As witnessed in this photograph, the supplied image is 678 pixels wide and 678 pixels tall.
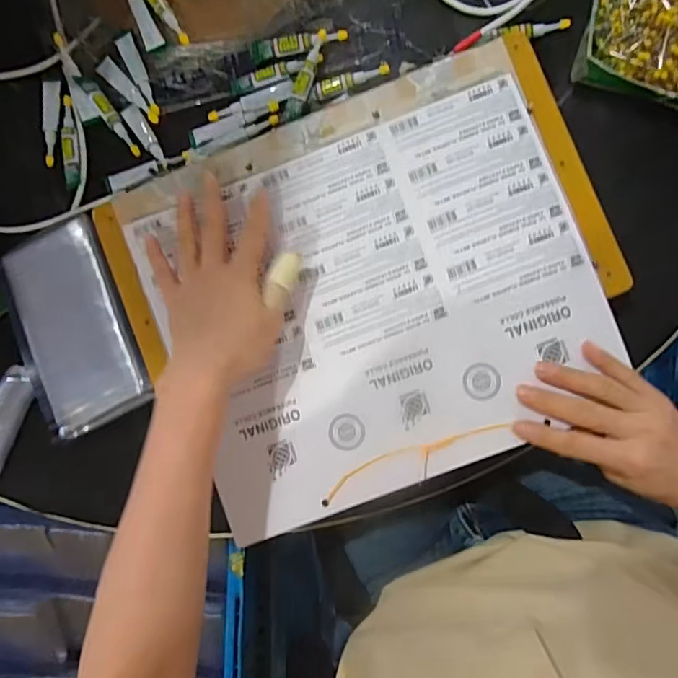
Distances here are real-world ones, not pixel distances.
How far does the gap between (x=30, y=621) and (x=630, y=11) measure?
0.819 metres

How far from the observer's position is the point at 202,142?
457 millimetres

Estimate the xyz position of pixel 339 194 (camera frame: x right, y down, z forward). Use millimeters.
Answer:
(1, -113, 412)

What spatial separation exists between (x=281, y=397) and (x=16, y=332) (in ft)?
0.760

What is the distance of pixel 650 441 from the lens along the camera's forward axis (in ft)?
1.114

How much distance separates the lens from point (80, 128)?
467 millimetres

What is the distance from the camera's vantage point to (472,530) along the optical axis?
1.433 ft

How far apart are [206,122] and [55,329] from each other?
0.709 feet

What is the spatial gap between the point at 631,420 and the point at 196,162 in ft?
1.245

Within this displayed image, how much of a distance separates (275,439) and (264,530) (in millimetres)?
69

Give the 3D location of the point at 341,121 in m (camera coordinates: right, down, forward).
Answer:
(0.003, -0.171, 0.416)

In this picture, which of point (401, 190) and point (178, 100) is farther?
point (178, 100)

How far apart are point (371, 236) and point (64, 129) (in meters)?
0.287

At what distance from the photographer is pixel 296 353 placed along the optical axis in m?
0.409

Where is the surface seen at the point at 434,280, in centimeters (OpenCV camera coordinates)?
(7.3, -4.4, 39.8)

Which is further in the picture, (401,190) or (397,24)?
(397,24)

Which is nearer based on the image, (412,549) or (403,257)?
(403,257)

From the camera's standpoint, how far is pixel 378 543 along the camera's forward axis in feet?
1.595

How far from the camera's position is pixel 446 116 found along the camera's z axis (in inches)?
15.93

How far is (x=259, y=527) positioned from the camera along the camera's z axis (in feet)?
1.313

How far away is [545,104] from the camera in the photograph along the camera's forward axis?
0.399 meters
